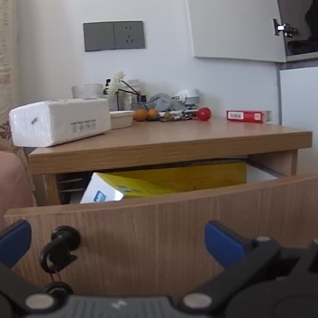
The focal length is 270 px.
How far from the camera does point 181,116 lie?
60.1cm

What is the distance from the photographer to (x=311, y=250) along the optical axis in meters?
0.082

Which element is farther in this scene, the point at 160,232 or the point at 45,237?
the point at 160,232

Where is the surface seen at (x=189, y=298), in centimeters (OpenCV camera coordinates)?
(0.9, 3.6, 6.2)

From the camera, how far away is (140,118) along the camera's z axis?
0.624 m

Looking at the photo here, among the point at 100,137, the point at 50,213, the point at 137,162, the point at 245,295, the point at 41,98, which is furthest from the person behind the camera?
the point at 41,98

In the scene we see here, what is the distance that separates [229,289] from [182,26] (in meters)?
0.789

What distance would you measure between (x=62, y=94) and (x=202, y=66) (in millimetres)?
417

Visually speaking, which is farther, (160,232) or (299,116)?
(299,116)

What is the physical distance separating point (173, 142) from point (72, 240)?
16.9 centimetres

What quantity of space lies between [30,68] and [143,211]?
627 mm

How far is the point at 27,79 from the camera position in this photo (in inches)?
25.53

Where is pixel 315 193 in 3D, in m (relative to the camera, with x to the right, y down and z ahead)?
(0.163, 0.034, 0.241)

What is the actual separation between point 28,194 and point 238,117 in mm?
451

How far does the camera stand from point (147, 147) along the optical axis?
305 millimetres

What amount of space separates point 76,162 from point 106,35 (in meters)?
0.524

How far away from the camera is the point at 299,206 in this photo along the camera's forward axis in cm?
23.8

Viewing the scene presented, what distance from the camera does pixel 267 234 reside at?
234mm

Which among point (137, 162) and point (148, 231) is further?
point (137, 162)

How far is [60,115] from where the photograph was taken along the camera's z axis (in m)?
0.323

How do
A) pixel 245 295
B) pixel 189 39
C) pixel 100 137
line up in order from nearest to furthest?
pixel 245 295
pixel 100 137
pixel 189 39

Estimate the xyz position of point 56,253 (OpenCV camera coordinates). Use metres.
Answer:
(-0.070, 0.066, 0.169)

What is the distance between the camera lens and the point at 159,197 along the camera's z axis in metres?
0.212
